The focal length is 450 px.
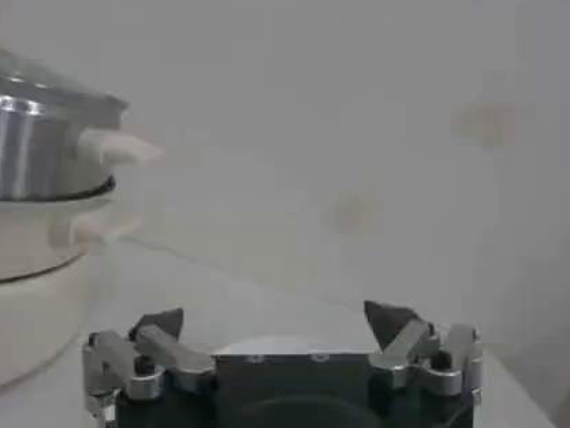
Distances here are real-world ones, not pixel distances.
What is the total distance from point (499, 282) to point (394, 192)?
0.683ft

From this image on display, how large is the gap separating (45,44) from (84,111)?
1.516 feet

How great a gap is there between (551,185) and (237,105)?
46.1 cm

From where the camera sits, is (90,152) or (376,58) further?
(376,58)

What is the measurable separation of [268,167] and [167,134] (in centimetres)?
16.0

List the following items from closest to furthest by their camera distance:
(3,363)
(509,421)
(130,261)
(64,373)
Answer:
(3,363)
(64,373)
(509,421)
(130,261)

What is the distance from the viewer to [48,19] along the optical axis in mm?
653

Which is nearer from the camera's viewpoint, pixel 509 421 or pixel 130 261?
pixel 509 421

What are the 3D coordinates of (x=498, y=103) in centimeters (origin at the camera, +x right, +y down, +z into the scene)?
(29.4, -15.3, 63.9)

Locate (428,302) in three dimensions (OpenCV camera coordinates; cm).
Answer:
(21.7, 13.4, 70.1)

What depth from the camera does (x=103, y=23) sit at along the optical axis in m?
0.65

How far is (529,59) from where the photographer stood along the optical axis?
0.63 meters

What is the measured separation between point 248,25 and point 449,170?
353mm

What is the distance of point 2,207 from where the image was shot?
0.868 feet

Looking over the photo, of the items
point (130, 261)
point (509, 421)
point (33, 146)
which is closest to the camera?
point (33, 146)

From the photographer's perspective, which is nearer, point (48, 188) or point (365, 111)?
point (48, 188)

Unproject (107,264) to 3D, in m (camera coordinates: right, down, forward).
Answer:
(-0.238, 0.068, 0.594)

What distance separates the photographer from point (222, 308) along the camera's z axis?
574mm

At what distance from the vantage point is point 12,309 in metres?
0.30

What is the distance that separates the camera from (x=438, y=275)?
691mm

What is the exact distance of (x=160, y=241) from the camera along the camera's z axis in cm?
70.0

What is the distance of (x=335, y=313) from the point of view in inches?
26.19

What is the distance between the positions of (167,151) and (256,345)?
1.155 feet
